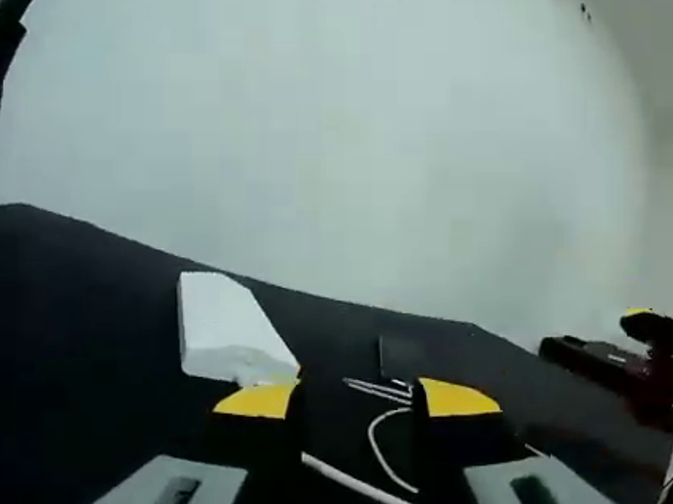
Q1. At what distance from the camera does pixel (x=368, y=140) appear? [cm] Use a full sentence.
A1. From the lens, pixel (x=368, y=140) is about 69.0 cm away.

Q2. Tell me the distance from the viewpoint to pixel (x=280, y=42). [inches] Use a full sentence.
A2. Pixel (x=280, y=42) lies at roughly 22.4 in from the camera.

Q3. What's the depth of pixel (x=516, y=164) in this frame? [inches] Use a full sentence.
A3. In this image, the depth of pixel (x=516, y=164) is roughly 35.2 in.

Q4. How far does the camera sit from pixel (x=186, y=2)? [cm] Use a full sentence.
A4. The distance from the camera to pixel (x=186, y=2) is 47.5 cm.

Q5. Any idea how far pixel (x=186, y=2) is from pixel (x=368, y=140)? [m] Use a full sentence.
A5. The 3D distance between pixel (x=186, y=2) and pixel (x=368, y=140) comes to 0.491 m.

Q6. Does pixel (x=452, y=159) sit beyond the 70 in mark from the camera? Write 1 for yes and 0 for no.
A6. 0

